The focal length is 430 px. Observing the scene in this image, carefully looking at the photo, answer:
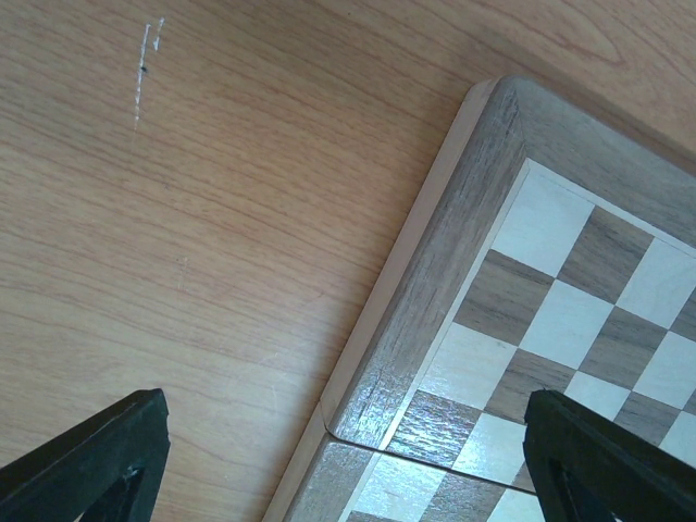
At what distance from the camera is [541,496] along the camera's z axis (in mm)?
89

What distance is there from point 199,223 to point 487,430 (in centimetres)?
13.9

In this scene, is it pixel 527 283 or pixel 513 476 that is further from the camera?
pixel 513 476

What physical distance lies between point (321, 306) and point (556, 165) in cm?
10.1

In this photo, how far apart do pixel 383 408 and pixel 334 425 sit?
9.3 centimetres

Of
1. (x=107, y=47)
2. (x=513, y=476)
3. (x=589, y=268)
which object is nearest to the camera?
(x=107, y=47)

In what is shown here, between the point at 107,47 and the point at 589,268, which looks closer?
the point at 107,47

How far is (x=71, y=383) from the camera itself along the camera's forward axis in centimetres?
16.4

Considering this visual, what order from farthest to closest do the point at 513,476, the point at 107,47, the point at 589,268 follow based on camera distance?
1. the point at 513,476
2. the point at 589,268
3. the point at 107,47

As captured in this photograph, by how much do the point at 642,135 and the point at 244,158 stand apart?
0.163 metres

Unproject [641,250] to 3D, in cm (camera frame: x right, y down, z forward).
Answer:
(11.4, -0.5, 16.2)

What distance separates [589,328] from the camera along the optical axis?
0.167 metres

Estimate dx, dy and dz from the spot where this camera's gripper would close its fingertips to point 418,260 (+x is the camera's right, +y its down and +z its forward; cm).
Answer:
(2.5, -3.5, 5.4)

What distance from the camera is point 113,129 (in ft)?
0.471

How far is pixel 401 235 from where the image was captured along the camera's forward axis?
0.166m

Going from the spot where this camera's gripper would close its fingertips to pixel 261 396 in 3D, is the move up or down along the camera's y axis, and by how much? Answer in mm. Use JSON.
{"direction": "down", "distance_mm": 22}

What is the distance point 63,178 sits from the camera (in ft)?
0.475

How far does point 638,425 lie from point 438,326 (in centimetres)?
11.1

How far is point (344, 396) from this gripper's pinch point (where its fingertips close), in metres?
0.066

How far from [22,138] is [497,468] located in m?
0.217

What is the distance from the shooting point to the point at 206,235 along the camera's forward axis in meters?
0.158

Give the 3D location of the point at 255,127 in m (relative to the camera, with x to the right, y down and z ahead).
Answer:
(-0.032, -0.048, 0.151)

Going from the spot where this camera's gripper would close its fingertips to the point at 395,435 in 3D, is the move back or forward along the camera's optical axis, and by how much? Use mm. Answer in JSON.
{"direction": "forward", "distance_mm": 69}

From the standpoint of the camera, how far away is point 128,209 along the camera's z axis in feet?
0.495

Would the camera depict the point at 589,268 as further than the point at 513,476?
No

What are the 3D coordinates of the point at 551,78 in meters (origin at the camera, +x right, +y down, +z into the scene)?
(0.081, -0.071, 0.163)

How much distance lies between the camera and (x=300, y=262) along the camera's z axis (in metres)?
0.166
